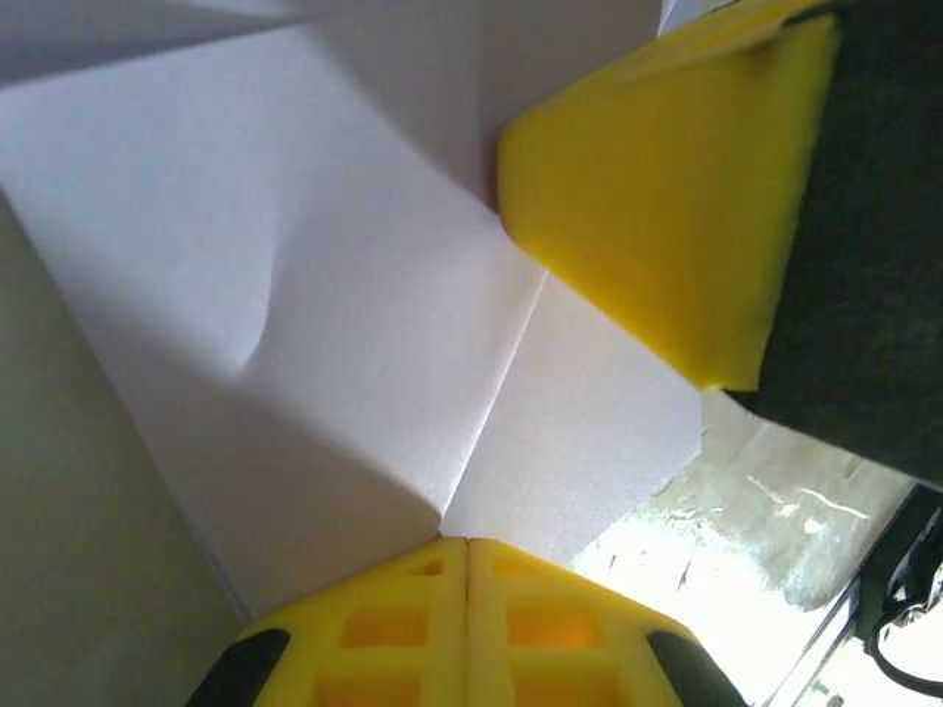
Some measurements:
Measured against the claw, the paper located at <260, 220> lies left.
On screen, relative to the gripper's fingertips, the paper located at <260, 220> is higher.
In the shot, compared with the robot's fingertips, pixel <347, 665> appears lower.
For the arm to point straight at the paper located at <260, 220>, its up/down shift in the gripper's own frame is 2 inches up.
